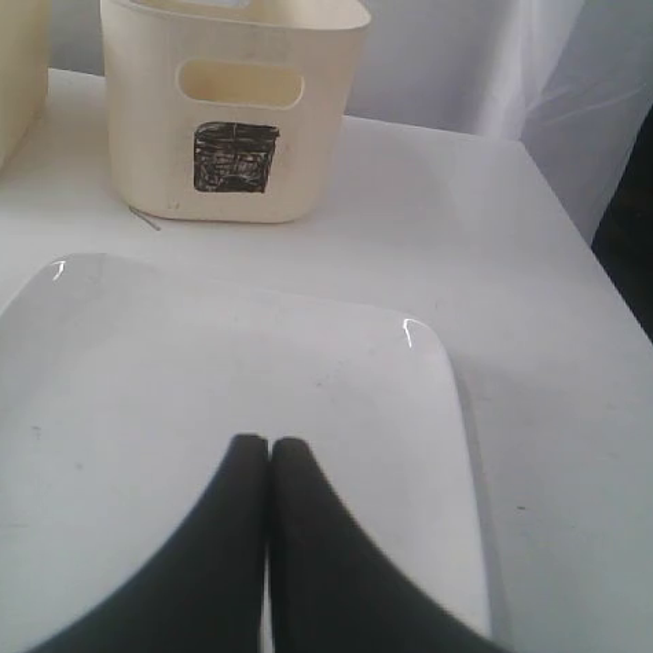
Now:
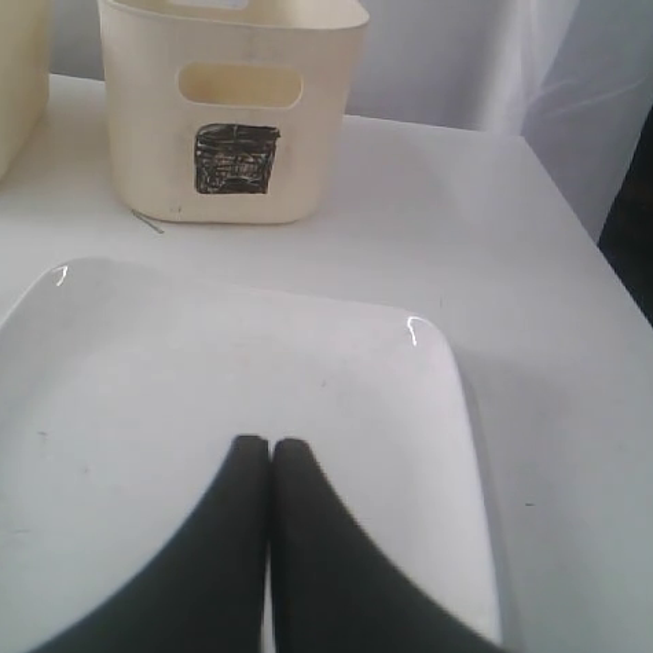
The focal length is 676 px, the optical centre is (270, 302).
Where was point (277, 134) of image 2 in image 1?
[276, 133]
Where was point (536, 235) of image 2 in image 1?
[532, 240]
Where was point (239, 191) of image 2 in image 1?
[238, 190]
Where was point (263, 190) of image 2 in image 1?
[261, 189]
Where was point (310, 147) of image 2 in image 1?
[309, 147]
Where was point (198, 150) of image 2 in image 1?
[197, 148]
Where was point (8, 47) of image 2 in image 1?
[9, 40]
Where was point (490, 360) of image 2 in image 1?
[484, 364]
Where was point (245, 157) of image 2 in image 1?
[244, 155]
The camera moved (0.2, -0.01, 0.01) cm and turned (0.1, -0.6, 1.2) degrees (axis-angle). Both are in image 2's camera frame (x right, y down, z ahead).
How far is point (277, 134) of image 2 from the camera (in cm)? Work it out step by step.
In image 1: (276, 133)
Lens distortion: small
With the camera's turn undone = (276, 133) rotated by (-0.1, 0.6, -1.2) degrees = (280, 134)
Shift in x = 280 − 277 = 3 px, too small to triangulate
Depth by eye ≈ 45.4 cm
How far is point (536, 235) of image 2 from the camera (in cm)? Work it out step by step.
In image 1: (532, 240)
Lens distortion: small
With the camera's turn undone = (532, 240) rotated by (-0.1, 0.6, -1.2) degrees = (539, 235)
Shift in x = 539 − 536 = 3 px, too small to triangulate
Depth by eye ≈ 54.6 cm
